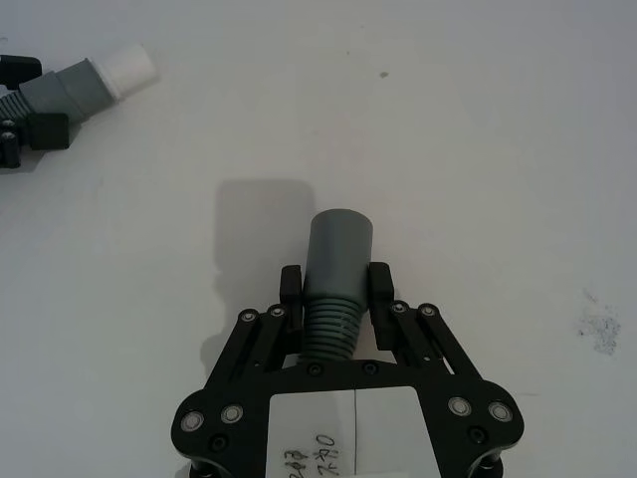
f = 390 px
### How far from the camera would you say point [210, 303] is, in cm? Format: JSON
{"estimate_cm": 17.6}

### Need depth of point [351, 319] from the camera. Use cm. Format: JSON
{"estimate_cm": 15.8}

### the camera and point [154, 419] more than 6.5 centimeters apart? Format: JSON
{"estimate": true}

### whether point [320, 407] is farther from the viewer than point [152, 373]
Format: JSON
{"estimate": false}

